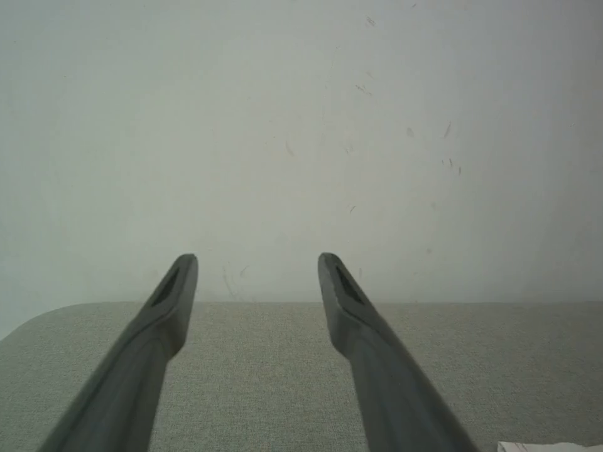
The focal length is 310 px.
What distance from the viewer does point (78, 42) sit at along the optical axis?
17.33 inches

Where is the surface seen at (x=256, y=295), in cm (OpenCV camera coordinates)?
(-8.9, 13.9, 61.3)

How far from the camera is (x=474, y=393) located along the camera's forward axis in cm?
30.9

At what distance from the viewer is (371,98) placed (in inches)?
19.92

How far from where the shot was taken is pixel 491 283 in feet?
2.101

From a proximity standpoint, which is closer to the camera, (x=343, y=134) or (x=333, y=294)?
(x=333, y=294)

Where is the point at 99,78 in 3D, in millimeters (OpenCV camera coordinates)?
(-327, -240, 460)

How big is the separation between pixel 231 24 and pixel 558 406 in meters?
0.607

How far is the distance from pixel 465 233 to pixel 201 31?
1.873ft

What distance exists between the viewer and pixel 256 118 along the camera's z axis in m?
0.502

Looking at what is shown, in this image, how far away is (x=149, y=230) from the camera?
0.552 meters

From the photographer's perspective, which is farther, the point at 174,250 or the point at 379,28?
the point at 174,250

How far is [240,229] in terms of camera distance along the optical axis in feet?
1.854

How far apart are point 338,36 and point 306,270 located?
1.326 ft

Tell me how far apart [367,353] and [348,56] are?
50.8cm

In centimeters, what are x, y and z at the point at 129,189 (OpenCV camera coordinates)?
(-30.8, -6.4, 52.4)

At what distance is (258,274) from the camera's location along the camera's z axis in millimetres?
597

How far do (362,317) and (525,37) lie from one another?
2.032ft

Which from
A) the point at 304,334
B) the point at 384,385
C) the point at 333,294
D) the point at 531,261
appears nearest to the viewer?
the point at 384,385

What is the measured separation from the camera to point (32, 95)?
18.02 inches

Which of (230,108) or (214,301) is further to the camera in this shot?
(214,301)

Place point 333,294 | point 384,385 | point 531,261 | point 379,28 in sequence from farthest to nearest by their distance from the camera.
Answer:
1. point 531,261
2. point 379,28
3. point 333,294
4. point 384,385

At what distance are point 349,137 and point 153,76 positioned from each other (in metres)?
0.335
